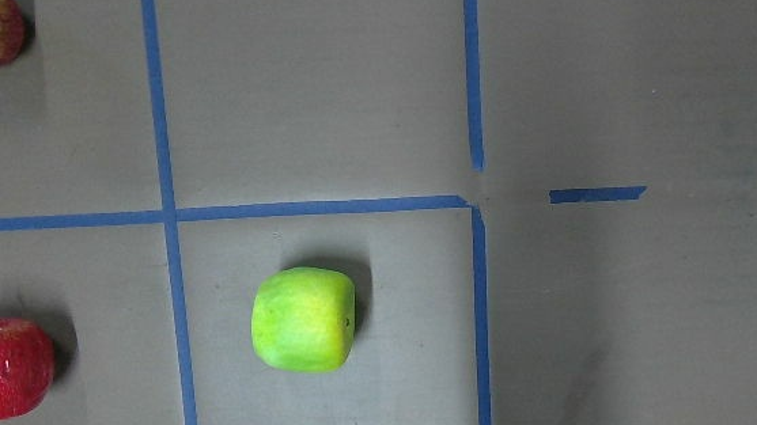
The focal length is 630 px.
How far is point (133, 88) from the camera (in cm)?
47.5
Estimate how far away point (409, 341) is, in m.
0.504
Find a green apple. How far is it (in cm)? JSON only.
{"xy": [305, 319], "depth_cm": 43.2}
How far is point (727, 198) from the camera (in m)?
0.483
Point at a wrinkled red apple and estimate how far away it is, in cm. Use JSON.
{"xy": [21, 368], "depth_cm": 45.8}
